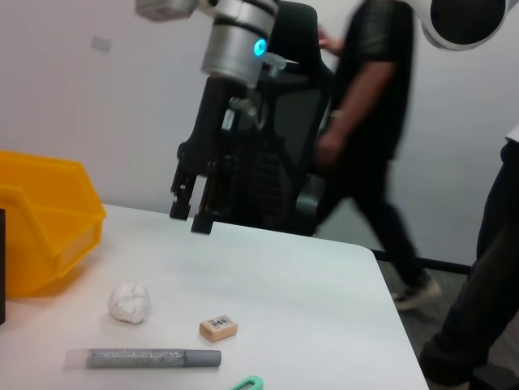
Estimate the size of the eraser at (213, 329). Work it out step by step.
Real span ≈ 3.6 cm
Edges: (200, 334), (236, 323)
Span in the image = sqrt((236 - 200)^2 + (334 - 323)^2) = 38 px
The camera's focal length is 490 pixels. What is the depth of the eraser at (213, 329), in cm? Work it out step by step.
Depth = focal length * real span / span in the image = 490 * 3.6 / 38 = 46.4 cm
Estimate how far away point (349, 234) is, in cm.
287.9
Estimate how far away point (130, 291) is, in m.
0.49
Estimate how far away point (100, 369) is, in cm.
41.2
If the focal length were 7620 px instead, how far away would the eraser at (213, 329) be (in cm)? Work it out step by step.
Depth = focal length * real span / span in the image = 7620 * 3.6 / 38 = 721.9 cm
